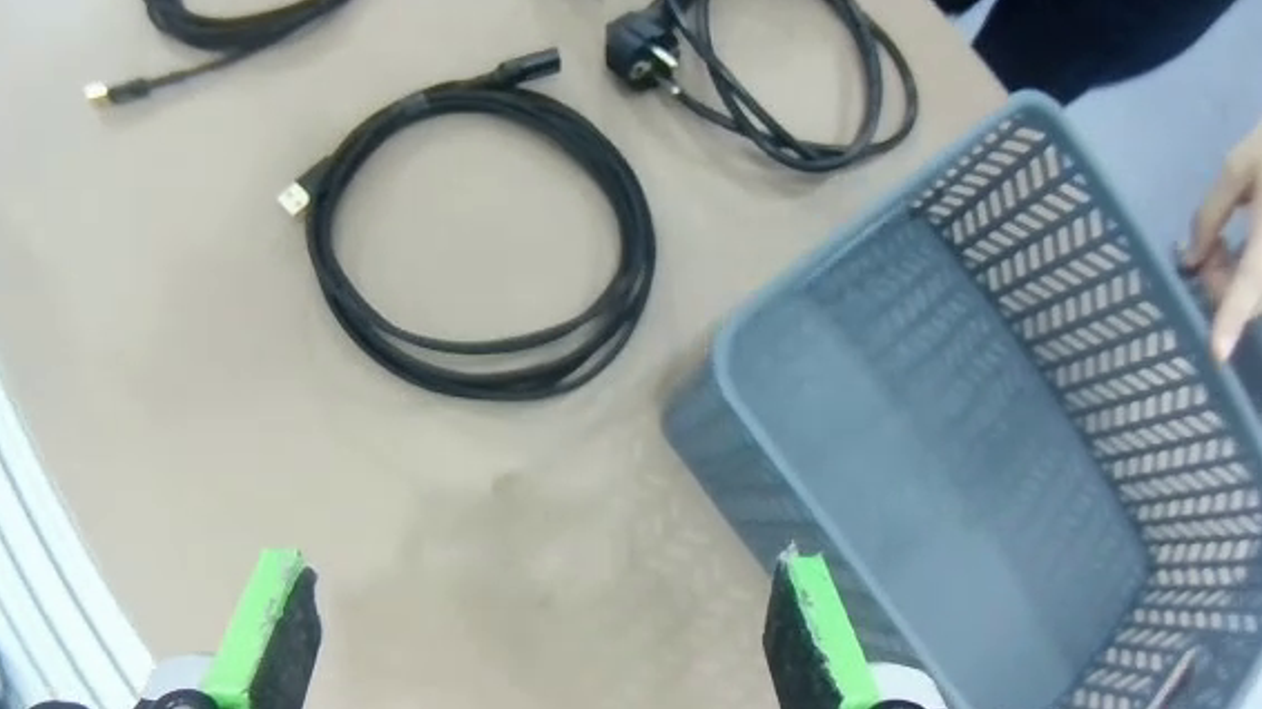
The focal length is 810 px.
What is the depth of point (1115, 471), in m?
0.413
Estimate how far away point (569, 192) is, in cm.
40.5
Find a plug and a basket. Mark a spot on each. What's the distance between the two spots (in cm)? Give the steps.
Plug: at (643, 45), depth ≈ 39.6 cm
Basket: at (979, 409), depth ≈ 41.7 cm
Gap across the image ≈ 26.6 cm
Depth gap = 41.7 − 39.6 = 2.1 cm
Straight-line distance = √(gap across the image² + depth gap²) = √(26.6² + 2.1²) = 26.7 cm
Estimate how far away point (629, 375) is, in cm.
39.0
